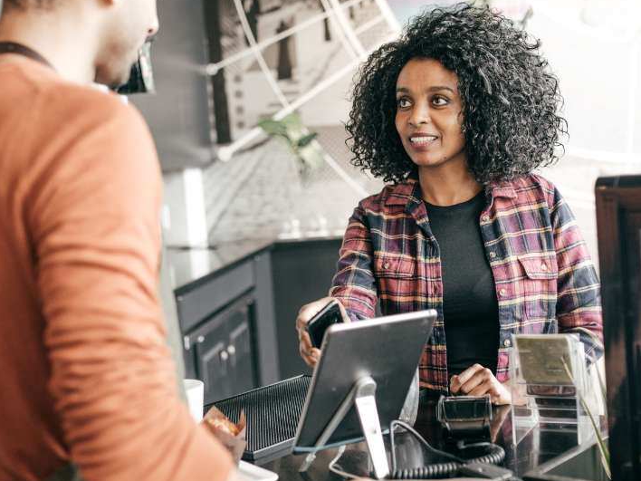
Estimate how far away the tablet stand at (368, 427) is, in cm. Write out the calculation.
Edges: (359, 377), (324, 446)
True span ≈ 11.1 cm
Span in the image = √((359 − 324)² + (446 − 377)²) = 77 px
Focal length ≈ 880 px
Distance = focal length × true span / span in the image = 880 × 11.1 / 77 = 126.9 cm
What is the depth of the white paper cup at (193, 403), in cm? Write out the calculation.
Edges: (196, 379), (196, 420)
True span ≈ 6.5 cm
Span in the image = 420 − 379 = 41 px
Distance = focal length × true span / span in the image = 880 × 6.5 / 41 = 139.5 cm
